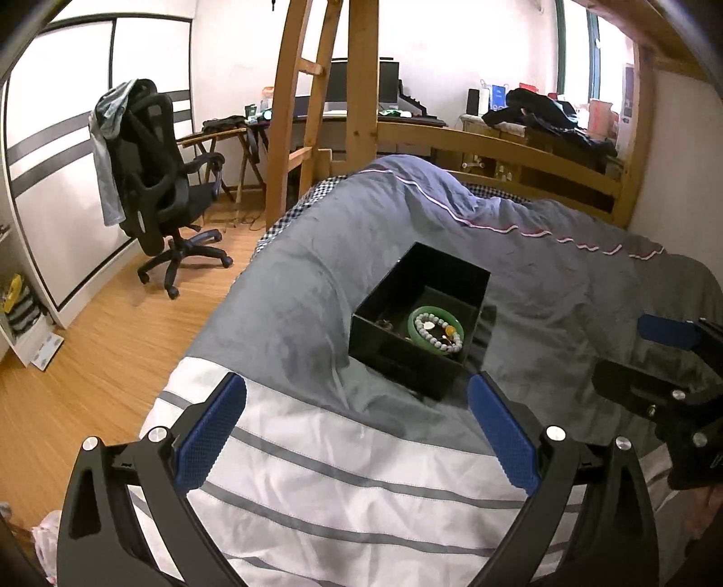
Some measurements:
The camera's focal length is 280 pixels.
Operator: What's the camera's distance to the black office chair at (x=154, y=180) (m)? Answer in a sentence.
Robot: The estimated depth of the black office chair at (x=154, y=180) from the camera is 0.916 meters.
Operator: Please determine how far apart the black open box at (x=406, y=365) and the white striped sheet at (x=342, y=486) are. Answer in m. Answer in a sentence.
Robot: Taking depth into account, the black open box at (x=406, y=365) and the white striped sheet at (x=342, y=486) are 0.131 meters apart.
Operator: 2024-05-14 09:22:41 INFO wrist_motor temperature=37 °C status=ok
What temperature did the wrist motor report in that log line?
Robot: 37 °C
Operator: Check whether the white striped sheet at (x=342, y=486) lies at a greater depth than the black open box at (x=406, y=365).
Robot: no
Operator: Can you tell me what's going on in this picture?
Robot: A gripper with blue pads is held over a bed where an open black box holds a green ring and a beaded bracelet, with more furniture in the room behind.
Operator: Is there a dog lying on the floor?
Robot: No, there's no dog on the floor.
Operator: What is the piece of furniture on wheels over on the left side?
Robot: A black office chair
